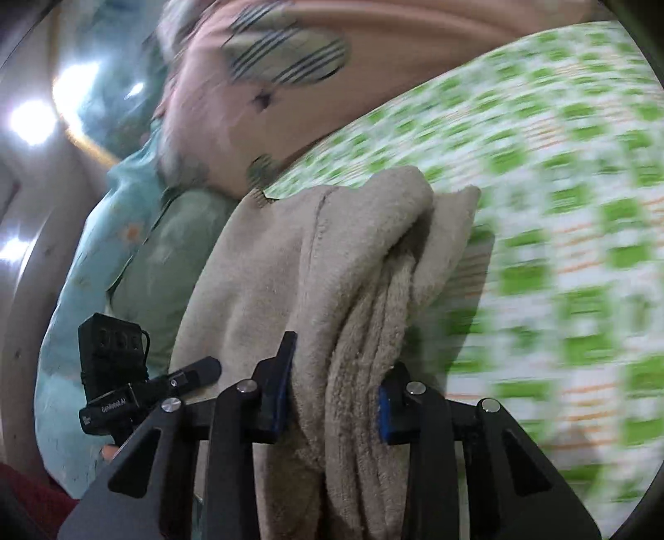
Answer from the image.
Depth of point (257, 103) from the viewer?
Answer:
14.4 inches.
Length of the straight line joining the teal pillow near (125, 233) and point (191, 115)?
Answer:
18.2 inches.
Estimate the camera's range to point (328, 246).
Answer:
5.3 inches.
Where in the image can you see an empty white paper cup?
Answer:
Not in the image.
